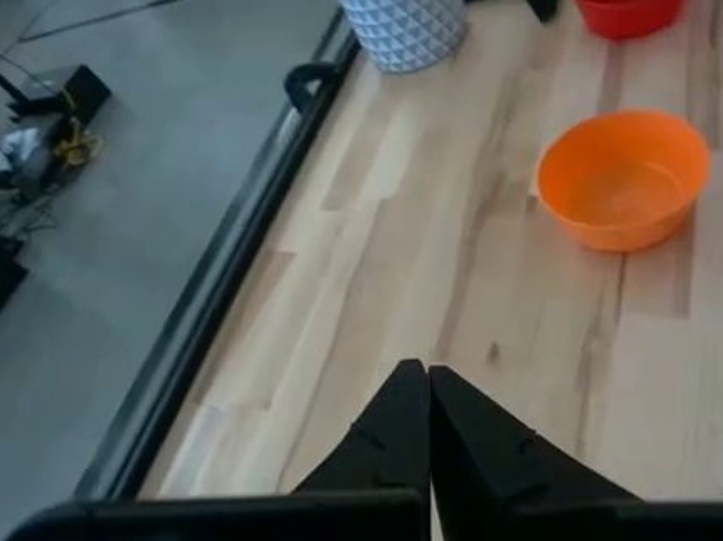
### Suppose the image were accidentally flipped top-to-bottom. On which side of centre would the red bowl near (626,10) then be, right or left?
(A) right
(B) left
(A) right

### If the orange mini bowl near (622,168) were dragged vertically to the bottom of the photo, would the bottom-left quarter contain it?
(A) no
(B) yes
(A) no

